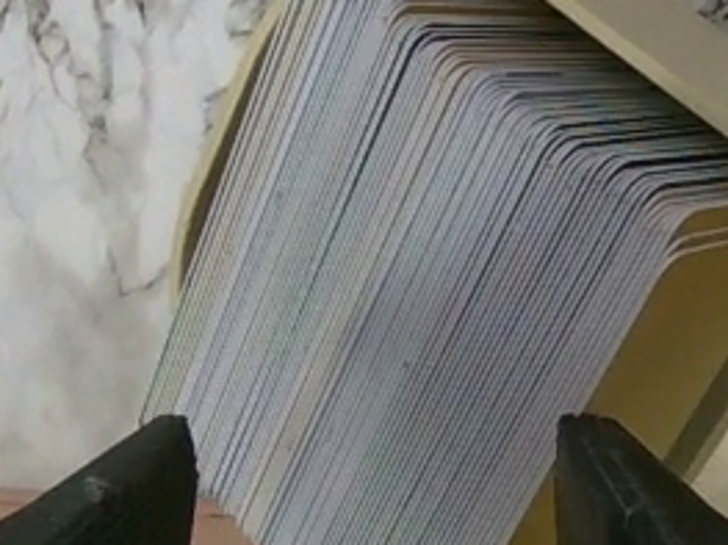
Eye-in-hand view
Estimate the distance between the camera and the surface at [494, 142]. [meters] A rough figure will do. 0.14
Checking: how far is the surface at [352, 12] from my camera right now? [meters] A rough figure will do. 0.16
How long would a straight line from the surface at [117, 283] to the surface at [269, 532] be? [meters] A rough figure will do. 0.12
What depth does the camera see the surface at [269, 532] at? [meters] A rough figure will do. 0.18
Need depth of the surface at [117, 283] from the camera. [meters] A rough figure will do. 0.28
